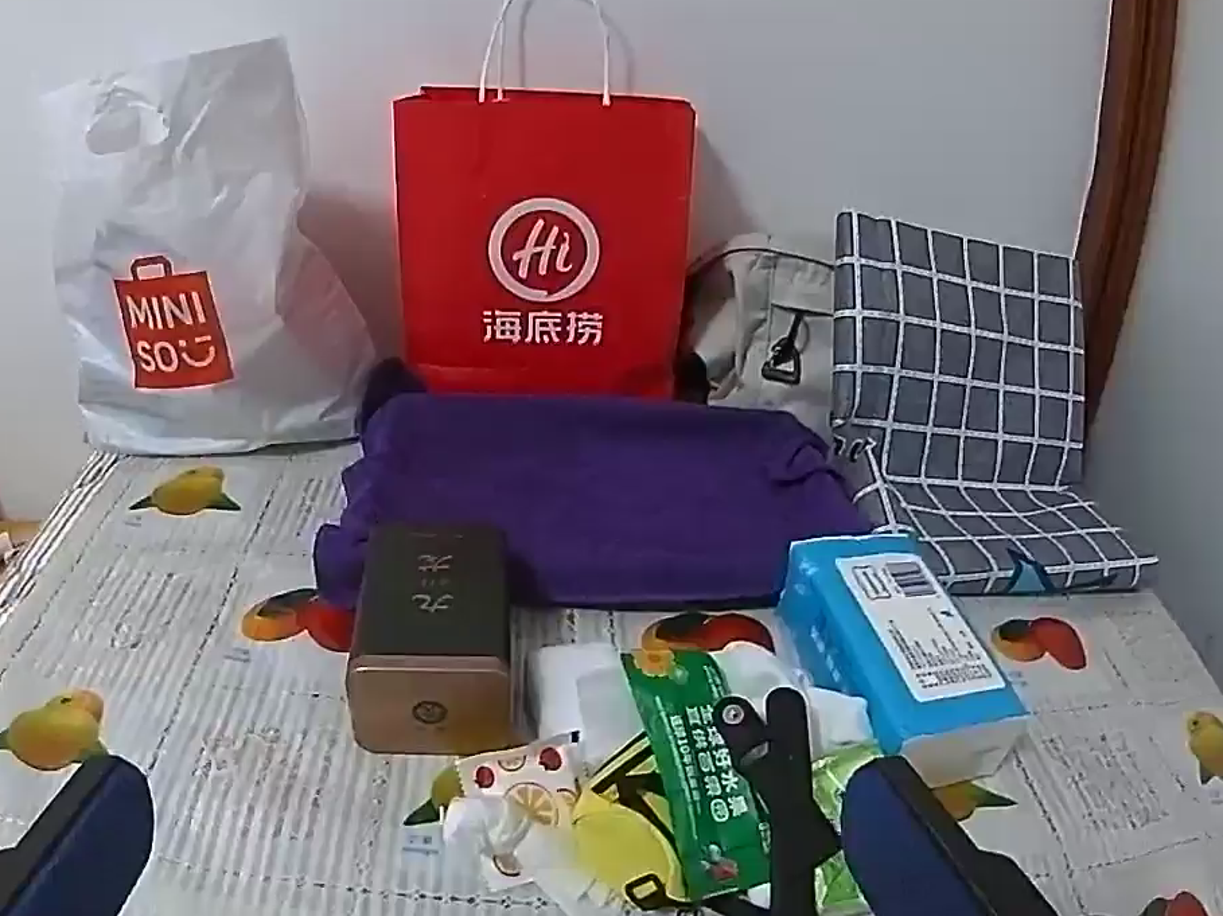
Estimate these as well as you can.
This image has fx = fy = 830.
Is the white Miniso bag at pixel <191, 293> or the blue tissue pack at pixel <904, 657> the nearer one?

The blue tissue pack.

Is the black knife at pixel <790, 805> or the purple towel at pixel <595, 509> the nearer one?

The black knife.

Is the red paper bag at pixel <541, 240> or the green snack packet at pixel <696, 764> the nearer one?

The green snack packet.

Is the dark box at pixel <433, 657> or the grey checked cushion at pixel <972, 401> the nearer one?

The dark box.

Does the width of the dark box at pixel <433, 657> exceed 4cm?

Yes.

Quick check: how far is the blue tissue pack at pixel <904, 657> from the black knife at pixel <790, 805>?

About 0.112m.

